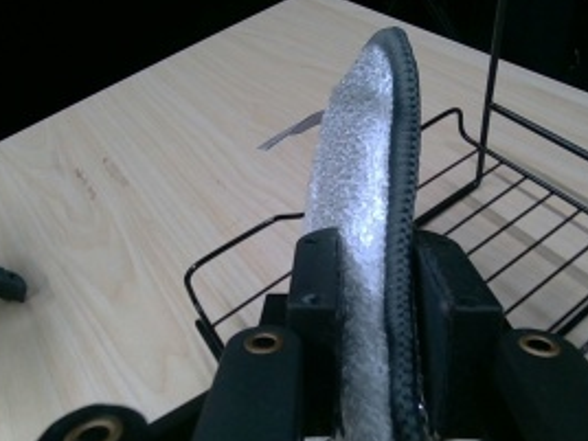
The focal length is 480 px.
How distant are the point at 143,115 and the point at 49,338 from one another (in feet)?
0.753

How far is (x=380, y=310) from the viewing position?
8.7 cm

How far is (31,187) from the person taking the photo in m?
0.415

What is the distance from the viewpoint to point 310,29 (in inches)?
19.78

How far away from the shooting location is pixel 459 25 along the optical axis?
1292 millimetres

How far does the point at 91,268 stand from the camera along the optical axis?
0.335 m

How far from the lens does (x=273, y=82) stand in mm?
447

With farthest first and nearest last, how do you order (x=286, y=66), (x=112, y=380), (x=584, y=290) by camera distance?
(x=286, y=66)
(x=112, y=380)
(x=584, y=290)

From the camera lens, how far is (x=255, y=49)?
0.497 metres

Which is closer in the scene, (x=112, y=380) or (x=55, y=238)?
(x=112, y=380)

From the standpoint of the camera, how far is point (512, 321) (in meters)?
0.242

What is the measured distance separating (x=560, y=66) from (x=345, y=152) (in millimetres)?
1257

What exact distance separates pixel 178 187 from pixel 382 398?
12.44 inches

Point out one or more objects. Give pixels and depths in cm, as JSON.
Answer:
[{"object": "insole", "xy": [367, 154], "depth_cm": 11.0}, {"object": "rack", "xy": [523, 202], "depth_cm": 29.2}]

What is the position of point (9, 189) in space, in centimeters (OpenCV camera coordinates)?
(-24.0, -2.6, 42.0)

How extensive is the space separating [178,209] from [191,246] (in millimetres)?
41

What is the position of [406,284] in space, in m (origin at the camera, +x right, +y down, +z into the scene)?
(0.021, 0.012, 0.089)

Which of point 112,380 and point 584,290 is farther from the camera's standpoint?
point 112,380
